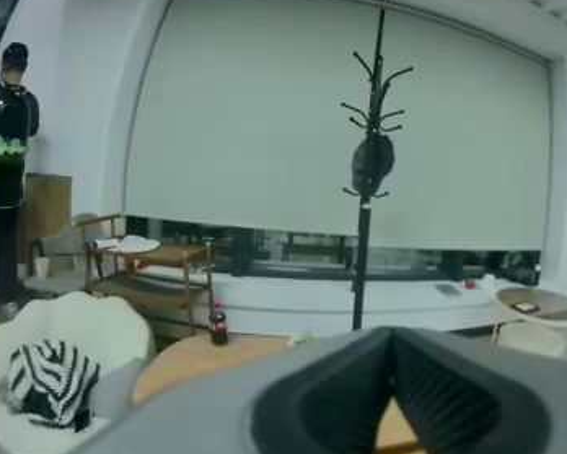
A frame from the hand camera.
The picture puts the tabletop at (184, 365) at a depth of 2.5ft.
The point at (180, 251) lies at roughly 4.3ft from the camera.
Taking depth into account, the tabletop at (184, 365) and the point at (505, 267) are 7.7ft apart.
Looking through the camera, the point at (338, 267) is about 6.0ft away.
